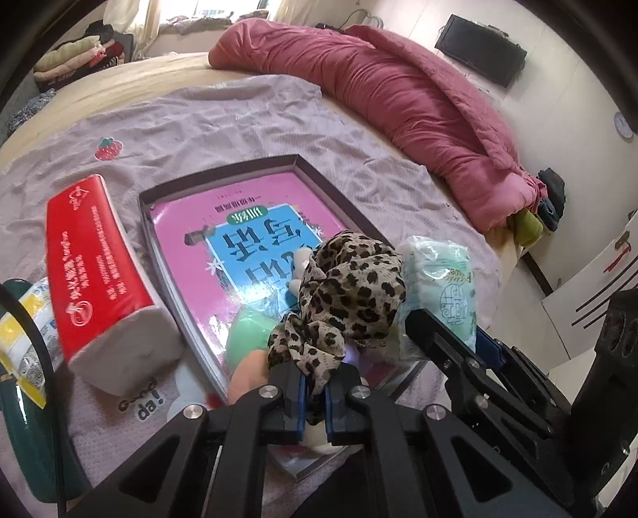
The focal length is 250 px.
Please report the distance between the lens and pixel (195, 189). Measure in cm.
Answer:
Approx. 25.5 cm
Tell me the distance from the viewpoint to pixel (237, 243). Measure in cm.
Answer:
Approx. 24.5 cm
If you measured straight from pixel (288, 354) to pixel (347, 217) with a ruler, what would you get, in cm?
Answer:
Approx. 23.8 cm
Tell me if pixel (202, 411) is nearer to the camera than 3 cm.
Answer:
No
Compute the norm of the vector from pixel (202, 411) to pixel (304, 136). Measure in cm.
Answer:
Approx. 45.8 cm
Check whether the distance from the camera to pixel (289, 122) is below 30 cm.
Answer:
No
Which is at a greater distance from the camera, pixel (304, 136) or pixel (347, 217)?
Answer:
Pixel (304, 136)
If you measured straight from pixel (289, 122) to pixel (195, 189) with a ruler, what would you get, in cm?
Answer:
Approx. 31.1 cm
